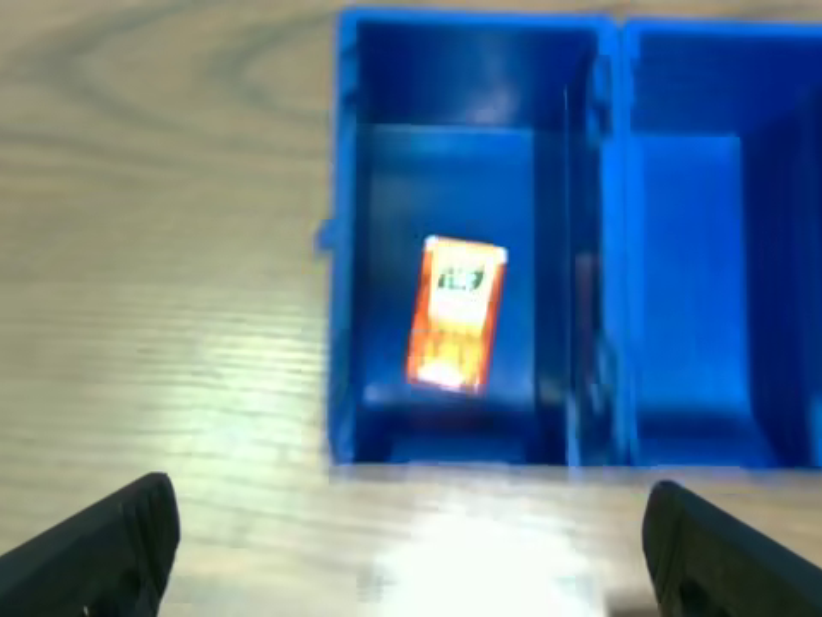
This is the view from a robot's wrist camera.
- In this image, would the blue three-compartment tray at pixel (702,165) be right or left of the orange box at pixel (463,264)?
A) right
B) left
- A) right
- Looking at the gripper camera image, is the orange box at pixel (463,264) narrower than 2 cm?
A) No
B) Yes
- A) No
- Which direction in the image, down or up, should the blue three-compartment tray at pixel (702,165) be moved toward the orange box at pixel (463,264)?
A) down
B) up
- A) down
